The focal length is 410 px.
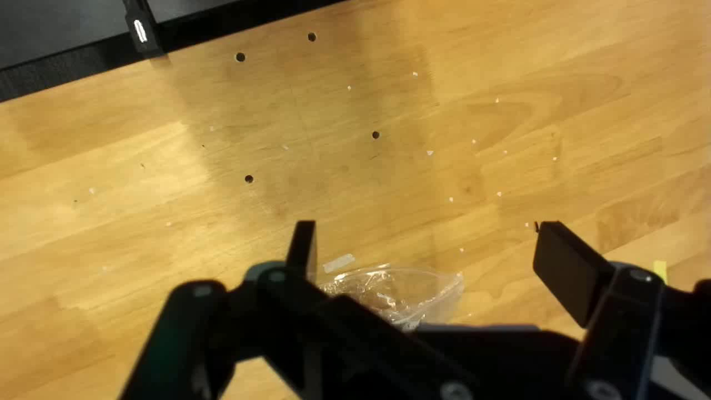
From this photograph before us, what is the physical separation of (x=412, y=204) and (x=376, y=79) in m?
0.164

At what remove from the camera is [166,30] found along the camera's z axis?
0.449 meters

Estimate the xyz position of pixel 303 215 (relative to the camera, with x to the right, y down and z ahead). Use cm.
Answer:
(-6.6, 1.6, 50.0)

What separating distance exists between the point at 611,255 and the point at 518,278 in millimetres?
162

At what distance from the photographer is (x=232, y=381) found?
1.738 feet

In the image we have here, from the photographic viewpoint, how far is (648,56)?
56.3cm

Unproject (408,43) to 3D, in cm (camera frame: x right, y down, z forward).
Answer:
(6.1, -18.8, 48.3)

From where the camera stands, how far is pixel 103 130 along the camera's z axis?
429 millimetres

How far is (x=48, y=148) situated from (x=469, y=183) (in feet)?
1.592

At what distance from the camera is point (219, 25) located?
454 mm

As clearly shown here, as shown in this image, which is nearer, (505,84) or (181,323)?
(181,323)

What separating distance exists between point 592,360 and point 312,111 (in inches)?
17.01

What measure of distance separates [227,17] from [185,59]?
6.9 centimetres

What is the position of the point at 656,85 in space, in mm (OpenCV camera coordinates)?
(423, -164, 576)

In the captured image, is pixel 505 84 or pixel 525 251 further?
pixel 525 251

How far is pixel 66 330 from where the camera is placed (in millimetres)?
467

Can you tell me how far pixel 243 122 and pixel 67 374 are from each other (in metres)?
0.361

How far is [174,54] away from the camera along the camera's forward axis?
1.409 ft

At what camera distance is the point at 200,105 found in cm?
44.6

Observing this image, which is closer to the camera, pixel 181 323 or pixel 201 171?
pixel 181 323

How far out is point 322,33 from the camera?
0.459 m

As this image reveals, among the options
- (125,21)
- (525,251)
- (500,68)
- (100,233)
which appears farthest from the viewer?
(525,251)

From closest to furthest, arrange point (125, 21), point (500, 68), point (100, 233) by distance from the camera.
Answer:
point (125, 21) → point (100, 233) → point (500, 68)
